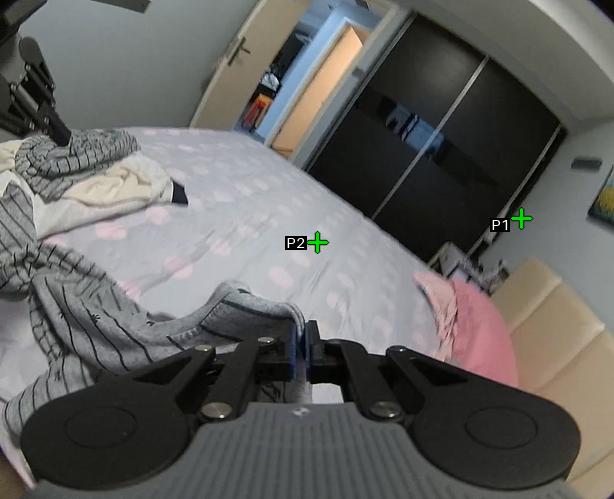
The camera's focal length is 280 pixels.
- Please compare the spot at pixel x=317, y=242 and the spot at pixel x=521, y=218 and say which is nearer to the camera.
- The spot at pixel x=317, y=242
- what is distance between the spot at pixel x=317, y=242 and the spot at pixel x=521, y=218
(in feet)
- About 6.8 ft
